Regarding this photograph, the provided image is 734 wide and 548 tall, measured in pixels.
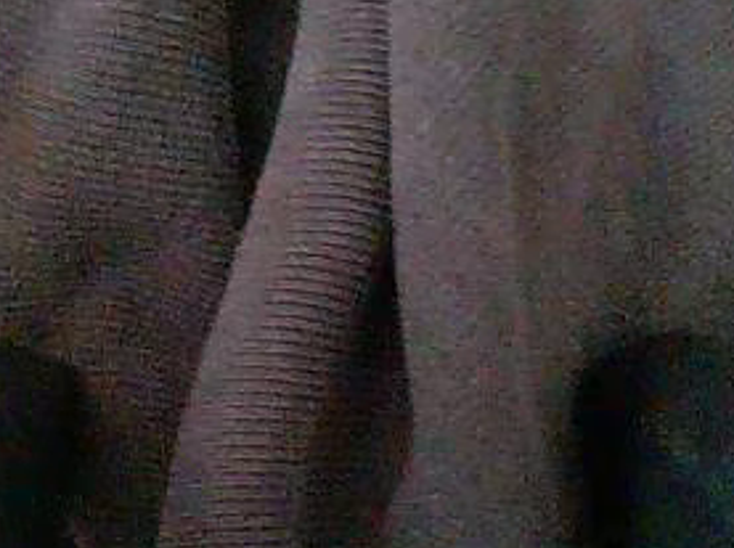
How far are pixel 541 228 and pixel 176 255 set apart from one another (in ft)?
0.10

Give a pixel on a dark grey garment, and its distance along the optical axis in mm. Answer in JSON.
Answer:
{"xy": [459, 218], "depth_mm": 78}

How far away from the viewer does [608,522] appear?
93mm

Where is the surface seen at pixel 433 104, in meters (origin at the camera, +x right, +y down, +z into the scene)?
(0.004, -0.012, 0.078)

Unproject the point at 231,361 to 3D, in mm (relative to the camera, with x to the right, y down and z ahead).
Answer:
(-10, 7, 79)

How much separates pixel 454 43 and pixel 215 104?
0.071 ft

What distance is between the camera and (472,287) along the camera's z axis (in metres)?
0.08

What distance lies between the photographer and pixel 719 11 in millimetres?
96

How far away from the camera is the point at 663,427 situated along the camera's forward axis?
0.265 ft

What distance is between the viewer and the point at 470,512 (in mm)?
80

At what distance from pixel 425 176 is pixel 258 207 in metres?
0.01

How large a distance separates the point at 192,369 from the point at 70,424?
0.01 meters

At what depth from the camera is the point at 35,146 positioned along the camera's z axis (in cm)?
9.1

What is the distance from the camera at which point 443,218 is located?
7.8cm

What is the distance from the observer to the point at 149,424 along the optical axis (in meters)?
0.09

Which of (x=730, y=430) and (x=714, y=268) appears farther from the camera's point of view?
(x=714, y=268)
